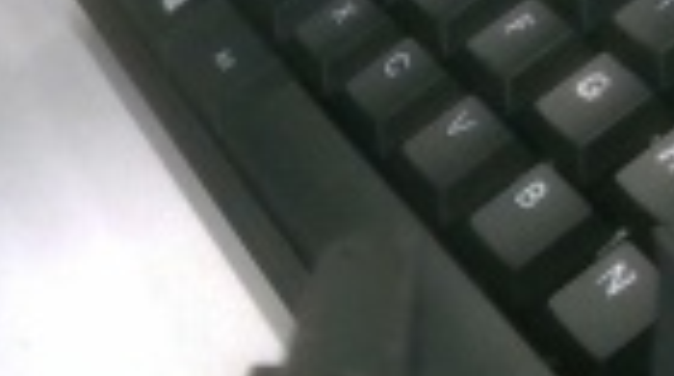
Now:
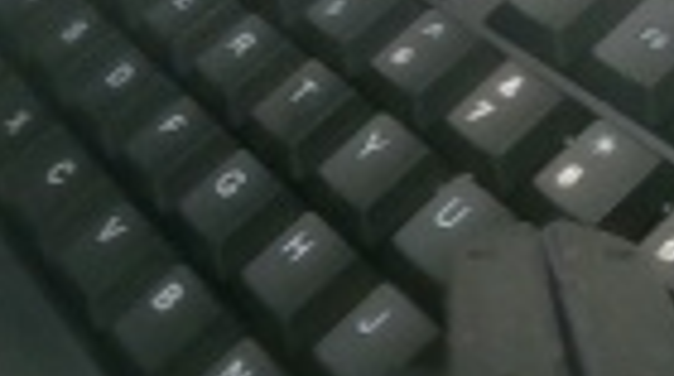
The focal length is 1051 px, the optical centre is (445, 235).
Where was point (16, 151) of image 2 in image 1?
[344, 41]
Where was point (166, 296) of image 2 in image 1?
[528, 194]
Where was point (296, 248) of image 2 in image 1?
out of view
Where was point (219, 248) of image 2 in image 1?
[582, 149]
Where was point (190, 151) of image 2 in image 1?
[543, 52]
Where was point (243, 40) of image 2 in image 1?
out of view
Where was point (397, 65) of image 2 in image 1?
out of view
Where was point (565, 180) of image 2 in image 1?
out of view
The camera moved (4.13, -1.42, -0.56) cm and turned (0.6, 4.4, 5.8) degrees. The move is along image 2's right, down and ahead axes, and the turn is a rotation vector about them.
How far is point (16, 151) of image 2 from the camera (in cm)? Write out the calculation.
Match in image 1: (344, 41)
Lens distortion: small
Corrected for the turn = (344, 41) rotated by (-0.6, -4.4, -5.8) degrees = (243, 66)
Disparity in x = 243 − 16 = 227 px
Pixels from centre = 243 − 445 = -202 px
Depth = (focal length × move right − pixels from centre × move ahead) ÷ disparity = (1051 × 4.13 − (-202) × (-0.56)) ÷ 227 = (4340.63 − 113.12) ÷ 227 = 4227.51 ÷ 227 = 18.6 cm
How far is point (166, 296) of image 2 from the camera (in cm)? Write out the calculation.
Match in image 1: (528, 194)
Lens distortion: small
Corrected for the turn = (528, 194) rotated by (-0.6, -4.4, -5.8) degrees = (443, 201)
Disparity in x = 443 − 166 = 277 px
Pixels from centre = 443 − 445 = -2 px
Depth = (focal length × move right − pixels from centre × move ahead) ÷ disparity = (1051 × 4.13 − (-2) × (-0.56)) ÷ 277 = (4340.63 − 1.12) ÷ 277 = 4339.51 ÷ 277 = 15.7 cm
